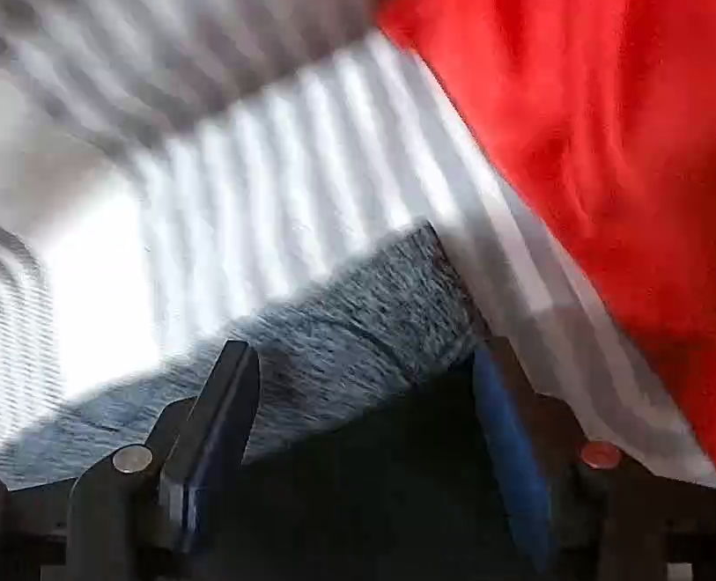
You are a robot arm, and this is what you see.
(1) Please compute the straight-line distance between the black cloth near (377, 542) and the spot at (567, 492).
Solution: 74 millimetres
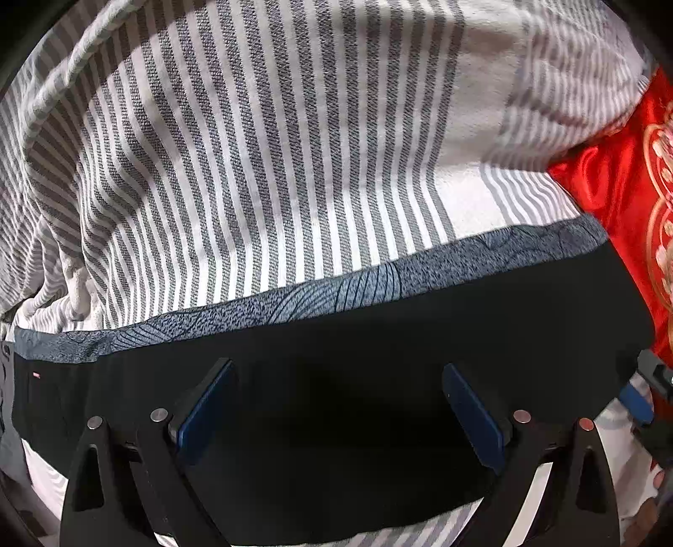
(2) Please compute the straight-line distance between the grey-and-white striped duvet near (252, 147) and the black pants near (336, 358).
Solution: 152 millimetres
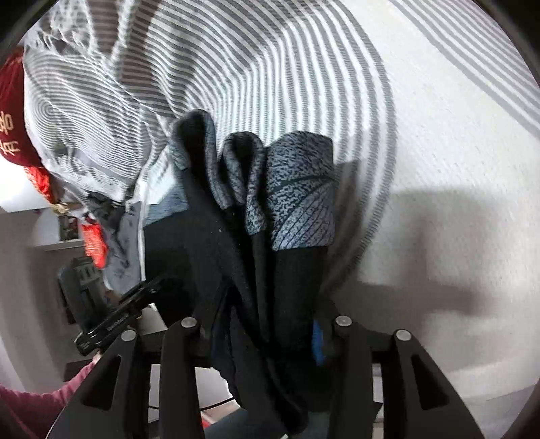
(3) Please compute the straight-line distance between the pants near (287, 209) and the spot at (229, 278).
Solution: 51 millimetres
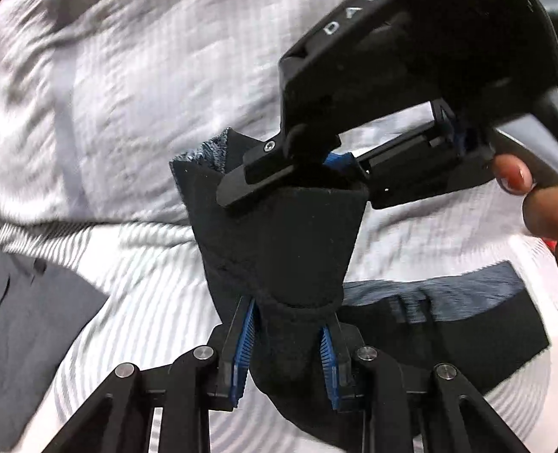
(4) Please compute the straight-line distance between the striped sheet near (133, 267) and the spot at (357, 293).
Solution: 308 millimetres
